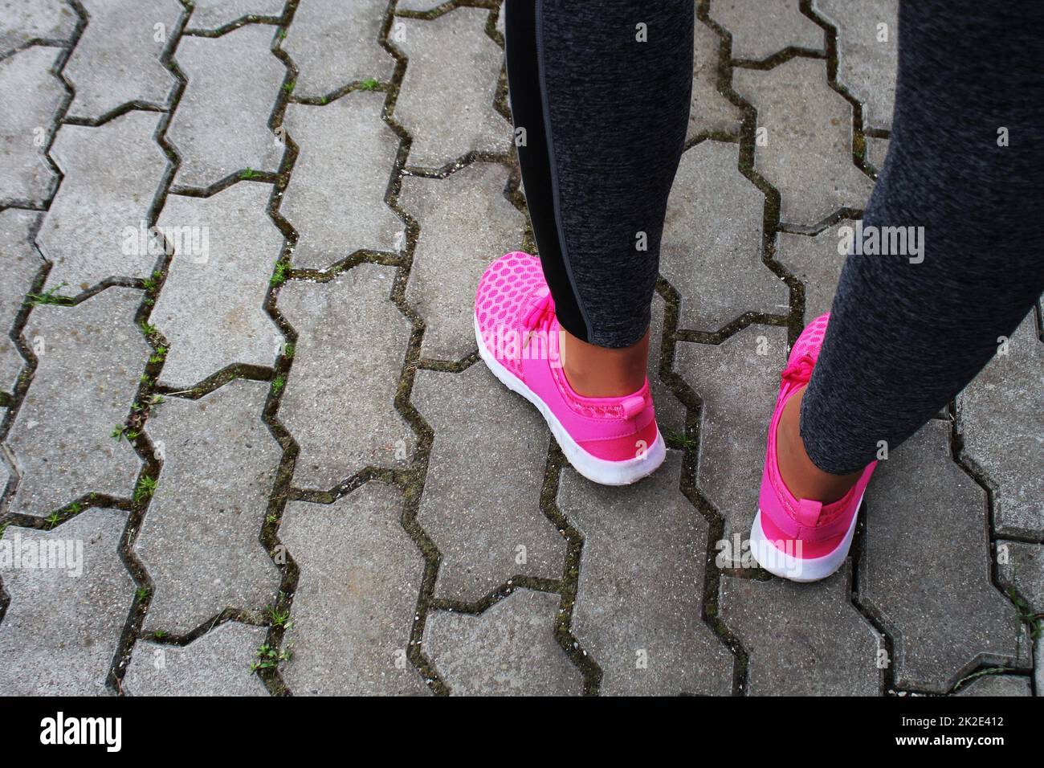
How wide does the white rubber sole at (567, 441) measure? Use meters. Answer in JSON.
Answer: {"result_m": 0.077}
To pick up the pink sneaker at (801, 520), how wide is it across? Use meters. Answer in JSON.
Answer: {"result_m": 0.078}
How far are the hexagonal paving stone at (935, 569) and the white rubber sole at (567, 441) from each other? Use meters. Answer in JSON.
Answer: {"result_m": 0.306}
